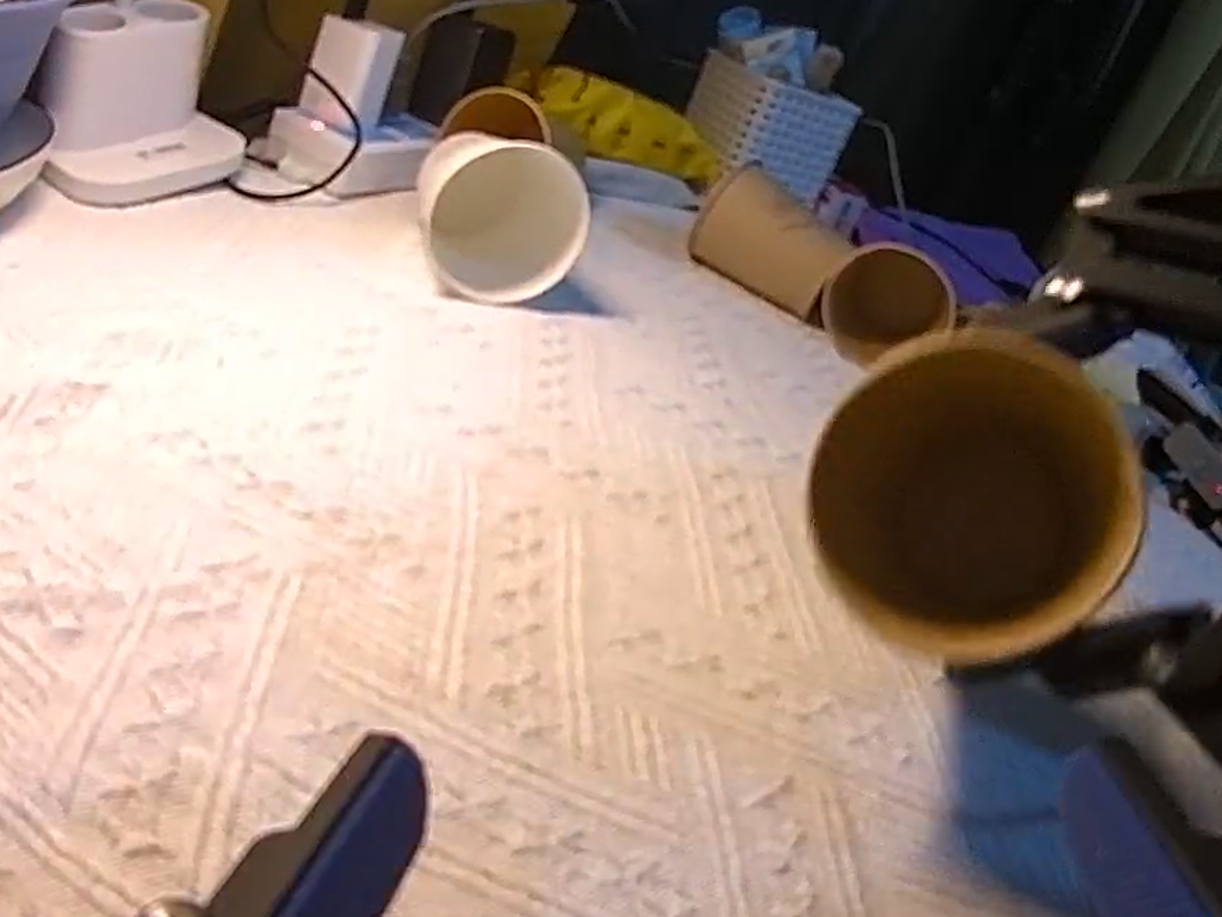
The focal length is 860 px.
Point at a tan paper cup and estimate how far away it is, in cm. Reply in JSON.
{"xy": [971, 492], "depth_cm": 21.9}
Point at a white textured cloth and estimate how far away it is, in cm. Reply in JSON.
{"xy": [38, 550], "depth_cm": 15.0}
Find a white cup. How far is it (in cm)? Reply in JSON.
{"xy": [505, 208], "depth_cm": 33.8}
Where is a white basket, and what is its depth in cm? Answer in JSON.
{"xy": [793, 132], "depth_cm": 58.4}
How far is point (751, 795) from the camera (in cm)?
20.1
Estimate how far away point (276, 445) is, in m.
0.221
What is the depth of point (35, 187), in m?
0.263
